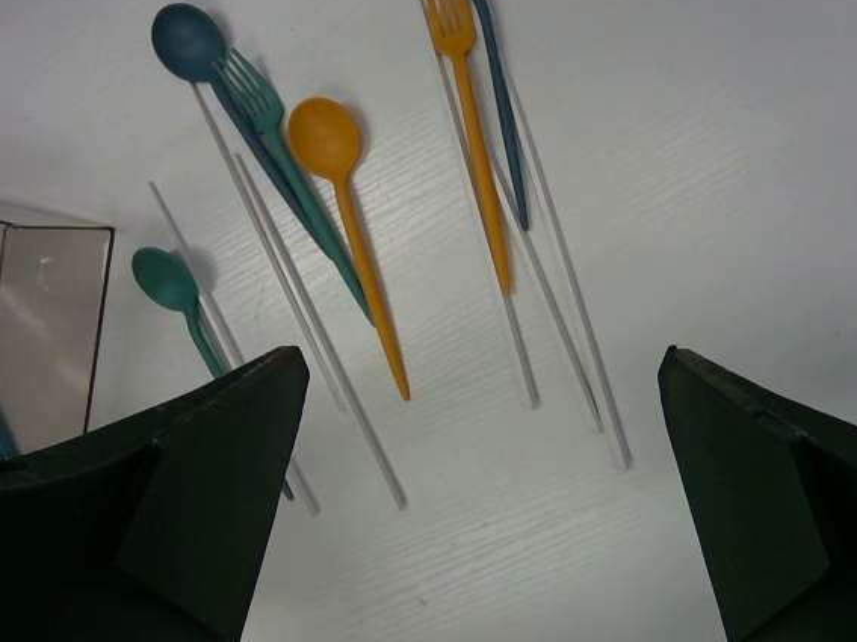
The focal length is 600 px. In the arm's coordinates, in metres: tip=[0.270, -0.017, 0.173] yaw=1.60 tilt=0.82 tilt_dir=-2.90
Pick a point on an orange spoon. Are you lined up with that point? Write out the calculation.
Orange spoon: pixel (324, 132)
Spot straight below the gripper: (554, 298)
Gap right in the picture ~ -0.126 m
Gap up in the picture ~ 0.092 m
Picture right, in the arm's axes = (cos(yaw), sin(yaw)) = (cos(1.60), sin(1.60)) = (-0.029, 1.000)
Picture up, in the arm's axes = (-sin(yaw), cos(yaw)) = (-1.000, -0.029)
Move = gap right * picture right + gap up * picture up = -0.126 * (-0.029, 1.000) + 0.092 * (-1.000, -0.029) = (-0.088, -0.129) m
New position = tip + move = (0.270, -0.017) + (-0.088, -0.129) = (0.182, -0.146) m
Distance to move = sqrt((-0.088)**2 + (-0.129)**2) = 0.156 m
Lined up (within 0.02 m)? 0.156 >= 0.02, so no
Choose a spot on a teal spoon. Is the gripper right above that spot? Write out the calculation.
Teal spoon: pixel (162, 275)
Spot straight below the gripper: (554, 298)
Gap right in the picture ~ -0.232 m
Gap up in the picture ~ 0.012 m
Picture right, in the arm's axes = (cos(yaw), sin(yaw)) = (cos(1.60), sin(1.60)) = (-0.029, 1.000)
Picture up, in the arm's axes = (-sin(yaw), cos(yaw)) = (-1.000, -0.029)
Move = gap right * picture right + gap up * picture up = -0.232 * (-0.029, 1.000) + 0.012 * (-1.000, -0.029) = (-0.005, -0.232) m
New position = tip + move = (0.270, -0.017) + (-0.005, -0.232) = (0.265, -0.249) m
Distance to move = sqrt((-0.005)**2 + (-0.232)**2) = 0.232 m
Lined up (within 0.02 m)? 0.232 >= 0.02, so no
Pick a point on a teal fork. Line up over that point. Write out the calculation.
Teal fork: pixel (253, 94)
Spot straight below the gripper: (554, 298)
Gap right in the picture ~ -0.178 m
Gap up in the picture ~ 0.119 m
Picture right, in the arm's axes = (cos(yaw), sin(yaw)) = (cos(1.60), sin(1.60)) = (-0.029, 1.000)
Picture up, in the arm's axes = (-sin(yaw), cos(yaw)) = (-1.000, -0.029)
Move = gap right * picture right + gap up * picture up = -0.178 * (-0.029, 1.000) + 0.119 * (-1.000, -0.029) = (-0.114, -0.181) m
New position = tip + move = (0.270, -0.017) + (-0.114, -0.181) = (0.156, -0.198) m
Distance to move = sqrt((-0.114)**2 + (-0.181)**2) = 0.214 m
Lined up before the move (within 0.02 m)? 0.214 >= 0.02, so no
